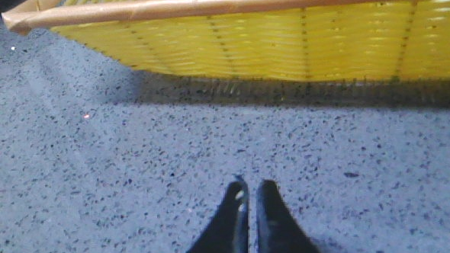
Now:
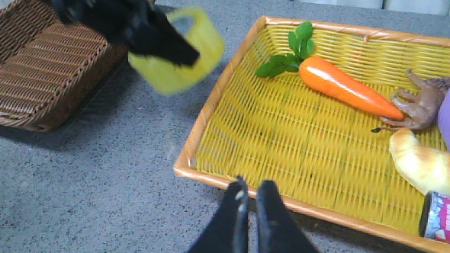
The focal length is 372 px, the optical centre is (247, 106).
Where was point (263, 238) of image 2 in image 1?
on the gripper
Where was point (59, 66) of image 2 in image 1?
out of view
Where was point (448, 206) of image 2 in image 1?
out of view
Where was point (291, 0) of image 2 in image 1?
out of view
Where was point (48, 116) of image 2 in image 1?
out of view
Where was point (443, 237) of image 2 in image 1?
out of view
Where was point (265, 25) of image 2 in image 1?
out of view
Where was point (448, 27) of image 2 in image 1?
out of view
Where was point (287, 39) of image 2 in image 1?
out of view
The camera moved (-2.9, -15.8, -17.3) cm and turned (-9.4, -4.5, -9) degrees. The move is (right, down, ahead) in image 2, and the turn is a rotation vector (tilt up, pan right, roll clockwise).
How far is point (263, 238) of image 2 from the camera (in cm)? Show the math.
In image 1: it moves with the camera, so can't triangulate
Estimated depth: about 8.1 cm
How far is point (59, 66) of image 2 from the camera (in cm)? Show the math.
In image 1: out of view, so can't triangulate
Estimated depth: about 58.8 cm
